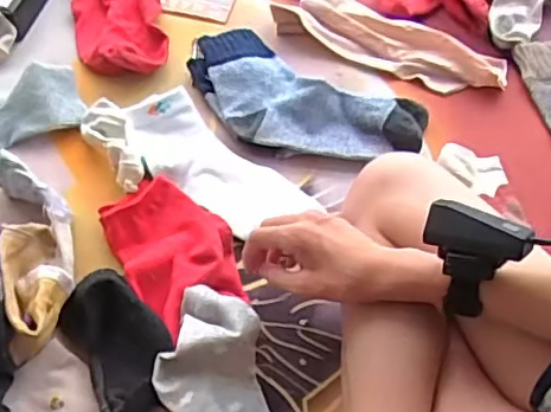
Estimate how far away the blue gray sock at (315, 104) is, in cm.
69.7
